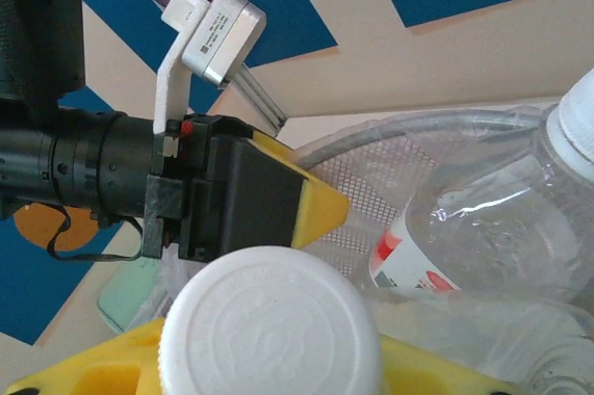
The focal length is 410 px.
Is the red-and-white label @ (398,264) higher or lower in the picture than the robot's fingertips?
Higher.
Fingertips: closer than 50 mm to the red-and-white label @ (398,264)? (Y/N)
N.
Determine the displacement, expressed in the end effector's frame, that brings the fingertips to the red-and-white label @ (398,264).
56 mm to the right, 28 mm down, 71 mm forward.
